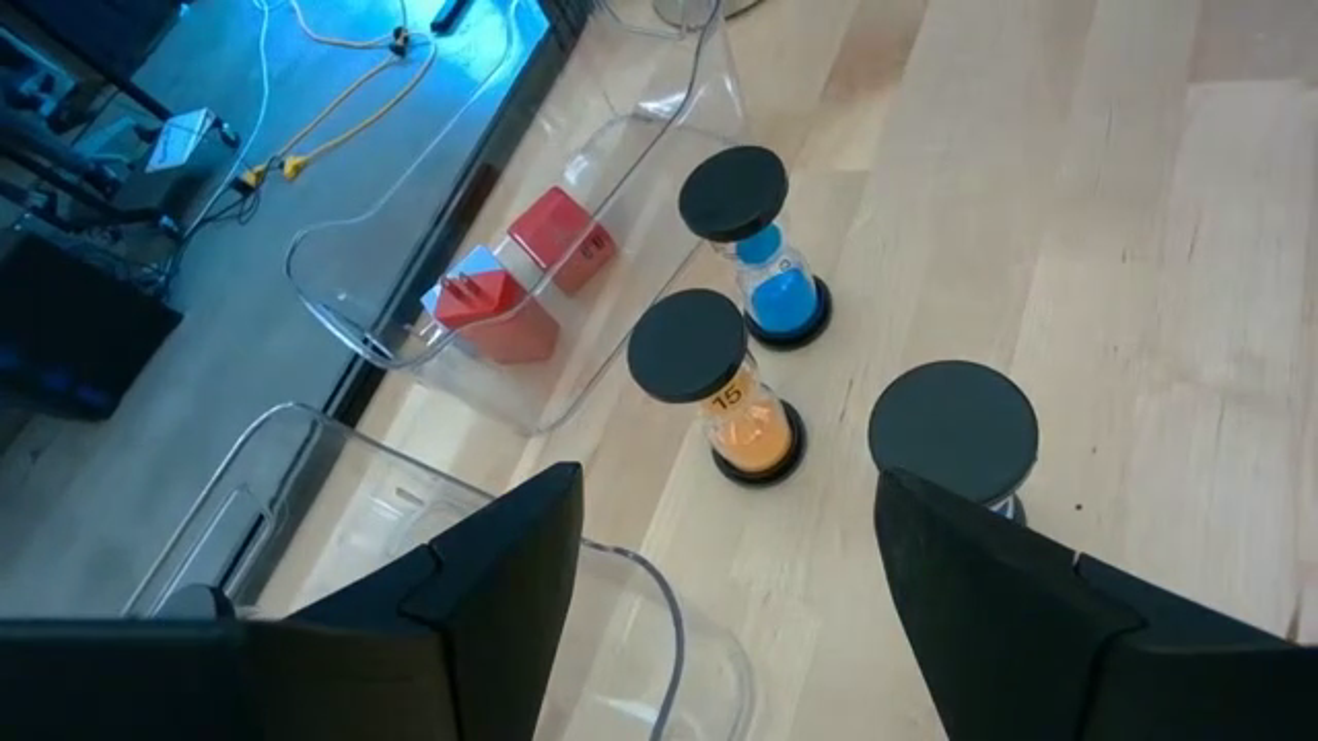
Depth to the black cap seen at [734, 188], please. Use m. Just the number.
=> 0.277
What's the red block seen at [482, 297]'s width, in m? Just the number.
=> 0.043
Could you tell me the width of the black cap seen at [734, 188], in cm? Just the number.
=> 4.6
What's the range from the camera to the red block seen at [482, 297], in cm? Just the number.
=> 37.4
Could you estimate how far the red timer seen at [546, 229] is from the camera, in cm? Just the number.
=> 42.1
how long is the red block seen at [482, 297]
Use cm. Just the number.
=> 7.3
